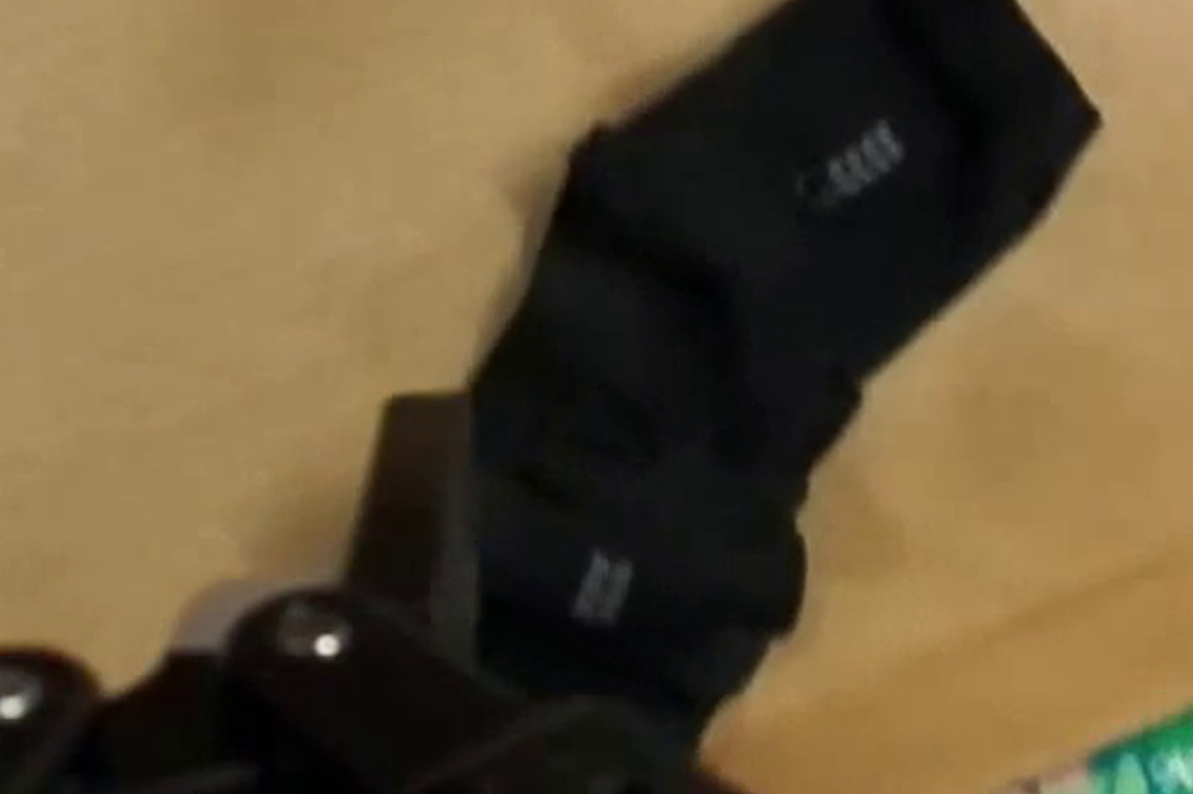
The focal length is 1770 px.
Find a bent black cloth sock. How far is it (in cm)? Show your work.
Pixel: (727, 311)
Edges: (561, 187), (872, 378)
Size in the image = √((872 - 561)² + (378 - 187)²) = 365 px
Actual size ≈ 7.8 cm
Depth = focal length · actual size / size in the image = 1770 · 7.8 / 365 = 37.8 cm
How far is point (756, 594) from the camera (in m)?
0.362
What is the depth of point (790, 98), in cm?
35.1
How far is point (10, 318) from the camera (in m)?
0.353
